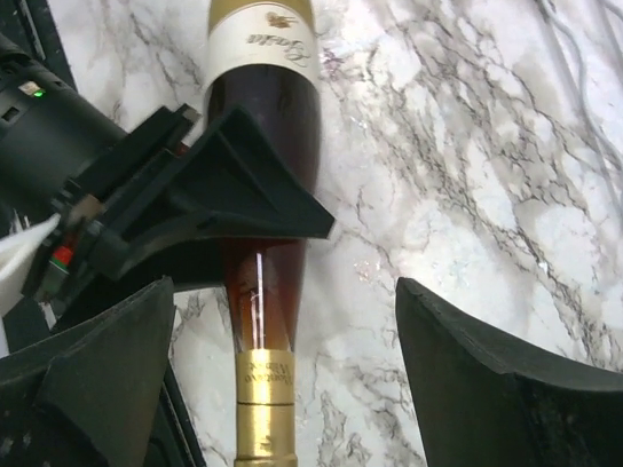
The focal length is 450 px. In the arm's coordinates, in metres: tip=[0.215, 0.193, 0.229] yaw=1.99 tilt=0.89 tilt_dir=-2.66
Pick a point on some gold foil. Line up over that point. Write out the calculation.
Gold foil: pixel (266, 465)
Where the gripper would land: (304, 272)
Error right in the picture ≈ -0.014 m
Error up in the picture ≈ -0.081 m
Picture right, in the arm's axes = (cos(yaw), sin(yaw)) = (cos(1.99), sin(1.99)) = (-0.407, 0.913)
Picture up, in the arm's axes = (-sin(yaw), cos(yaw)) = (-0.913, -0.407)
Move = error right · picture right + error up · picture up = -0.014 · (-0.407, 0.913) + (-0.081) · (-0.913, -0.407) = (0.080, 0.020) m
New position = tip + move = (0.215, 0.193) + (0.080, 0.020) = (0.295, 0.213) m
Distance to move = √(0.080² + 0.020²) = 0.082 m
Already lined up (within 0.02 m)? 0.082 ≥ 0.02, so no
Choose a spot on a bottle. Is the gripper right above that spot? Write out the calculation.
Bottle: pixel (263, 50)
Where the gripper would land: (304, 272)
Error right in the picture ≈ -0.021 m
Error up in the picture ≈ 0.122 m
Picture right, in the arm's axes = (cos(yaw), sin(yaw)) = (cos(1.99), sin(1.99)) = (-0.407, 0.913)
Picture up, in the arm's axes = (-sin(yaw), cos(yaw)) = (-0.913, -0.407)
Move = error right · picture right + error up · picture up = -0.021 · (-0.407, 0.913) + 0.122 · (-0.913, -0.407) = (-0.103, -0.069) m
New position = tip + move = (0.215, 0.193) + (-0.103, -0.069) = (0.112, 0.124) m
Distance to move = √((-0.103)² + (-0.069)²) = 0.124 m
Lined up (within 0.02 m)? 0.124 ≥ 0.02, so no
